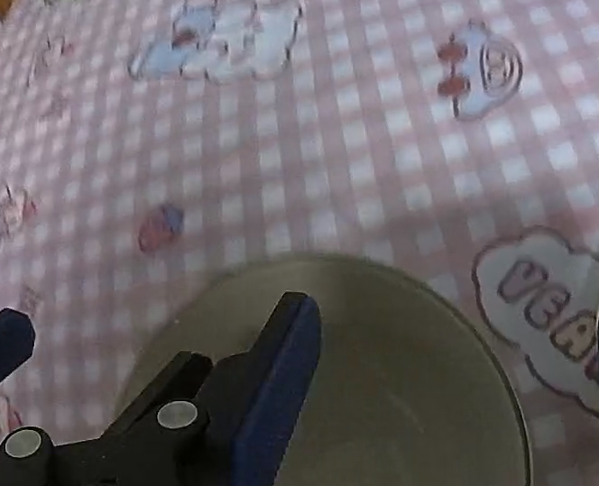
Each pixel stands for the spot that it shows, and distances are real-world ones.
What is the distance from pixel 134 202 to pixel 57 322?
0.085 meters

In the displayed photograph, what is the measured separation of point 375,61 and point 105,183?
18.2 centimetres

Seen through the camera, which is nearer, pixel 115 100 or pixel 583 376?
pixel 583 376

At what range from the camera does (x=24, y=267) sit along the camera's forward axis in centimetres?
33.3

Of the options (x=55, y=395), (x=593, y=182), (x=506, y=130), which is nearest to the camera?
(x=593, y=182)

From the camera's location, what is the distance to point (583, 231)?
0.218 meters

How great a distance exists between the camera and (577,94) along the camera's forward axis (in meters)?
0.246

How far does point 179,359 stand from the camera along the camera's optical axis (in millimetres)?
134

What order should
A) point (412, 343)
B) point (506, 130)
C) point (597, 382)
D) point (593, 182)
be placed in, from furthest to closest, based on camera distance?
point (506, 130), point (593, 182), point (597, 382), point (412, 343)

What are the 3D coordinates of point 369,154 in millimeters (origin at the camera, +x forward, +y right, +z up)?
(275, 35, 44)

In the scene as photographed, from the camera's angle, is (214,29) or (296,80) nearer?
(296,80)

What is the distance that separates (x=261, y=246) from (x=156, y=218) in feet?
0.235

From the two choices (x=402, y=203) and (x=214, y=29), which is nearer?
(x=402, y=203)

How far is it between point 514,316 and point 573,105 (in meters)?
0.113

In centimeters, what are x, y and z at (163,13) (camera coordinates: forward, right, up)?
(39.6, -11.3, 16.9)

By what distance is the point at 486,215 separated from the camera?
23.9 cm

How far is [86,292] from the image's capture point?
1.000ft

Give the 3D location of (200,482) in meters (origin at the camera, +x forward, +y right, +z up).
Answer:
(0.077, -0.017, -0.036)

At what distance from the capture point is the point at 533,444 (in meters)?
0.193

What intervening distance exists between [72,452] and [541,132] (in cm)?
24.0

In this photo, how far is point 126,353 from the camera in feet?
0.915

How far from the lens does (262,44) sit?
0.339 metres

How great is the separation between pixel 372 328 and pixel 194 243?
5.77 inches
